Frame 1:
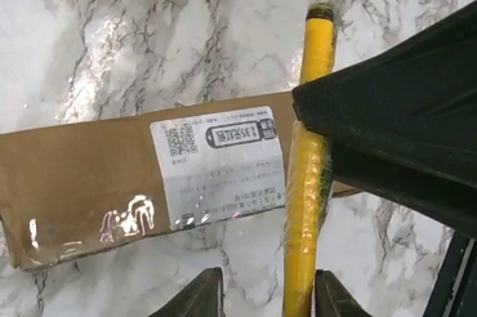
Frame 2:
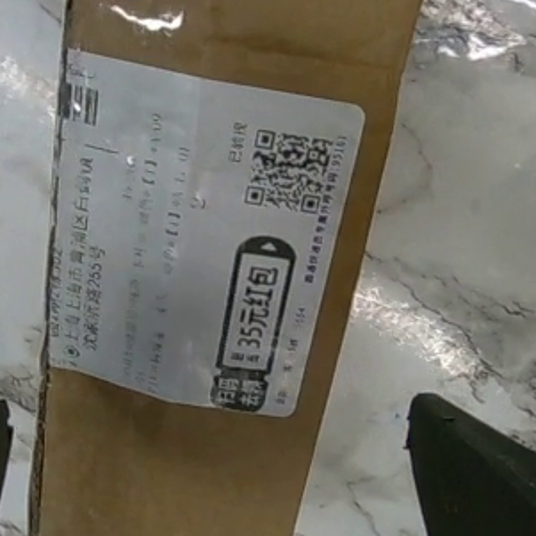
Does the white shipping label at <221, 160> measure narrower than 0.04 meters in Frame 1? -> no
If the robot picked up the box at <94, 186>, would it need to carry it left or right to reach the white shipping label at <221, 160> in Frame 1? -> right
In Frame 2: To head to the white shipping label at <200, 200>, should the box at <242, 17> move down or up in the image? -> down
